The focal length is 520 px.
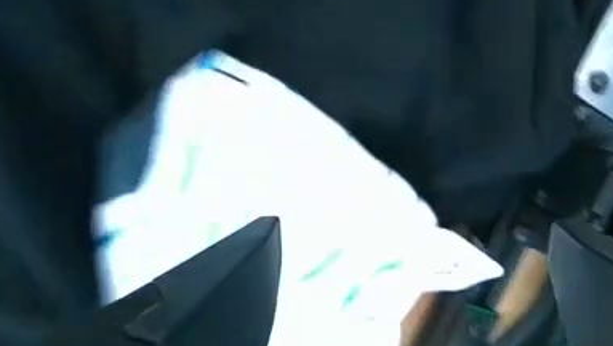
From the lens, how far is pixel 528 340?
218 millimetres

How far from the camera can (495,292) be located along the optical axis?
0.698 ft

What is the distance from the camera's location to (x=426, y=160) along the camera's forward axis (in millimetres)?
173

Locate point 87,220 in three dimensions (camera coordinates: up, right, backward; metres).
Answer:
(-0.014, -0.066, -0.168)

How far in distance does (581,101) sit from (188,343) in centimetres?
19.2

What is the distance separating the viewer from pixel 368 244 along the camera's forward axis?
16.9cm

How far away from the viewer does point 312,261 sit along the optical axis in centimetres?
16.6

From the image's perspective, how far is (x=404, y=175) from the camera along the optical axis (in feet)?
0.570

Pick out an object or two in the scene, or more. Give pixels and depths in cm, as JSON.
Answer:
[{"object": "white care label", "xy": [287, 160], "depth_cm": 15.7}]

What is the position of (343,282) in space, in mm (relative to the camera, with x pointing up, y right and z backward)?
(-36, 13, -172)

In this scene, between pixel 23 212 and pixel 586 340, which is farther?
pixel 23 212

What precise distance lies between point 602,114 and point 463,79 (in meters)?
0.078

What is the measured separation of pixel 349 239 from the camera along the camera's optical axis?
0.167m

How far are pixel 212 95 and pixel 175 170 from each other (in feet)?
0.079

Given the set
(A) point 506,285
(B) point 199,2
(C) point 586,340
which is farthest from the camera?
(A) point 506,285

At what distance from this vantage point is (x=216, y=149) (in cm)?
15.4

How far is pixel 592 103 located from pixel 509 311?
97 millimetres

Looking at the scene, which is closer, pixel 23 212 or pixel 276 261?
pixel 276 261
